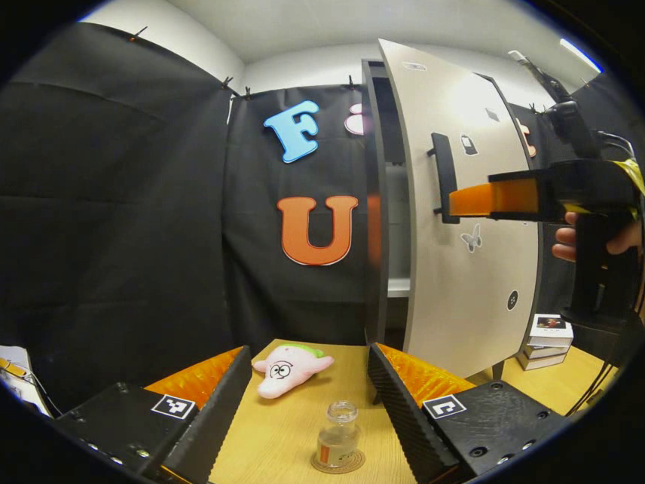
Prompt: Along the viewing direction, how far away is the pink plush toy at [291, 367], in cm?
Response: About 50.9cm from the camera.

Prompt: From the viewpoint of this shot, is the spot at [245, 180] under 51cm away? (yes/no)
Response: no

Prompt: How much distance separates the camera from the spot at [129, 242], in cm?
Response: It's 57.0cm away.

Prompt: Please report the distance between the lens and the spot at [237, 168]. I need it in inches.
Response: It's about 36.1in away.

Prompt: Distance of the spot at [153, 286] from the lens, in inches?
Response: Its depth is about 24.9in.

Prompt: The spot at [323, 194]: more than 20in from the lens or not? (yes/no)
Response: yes

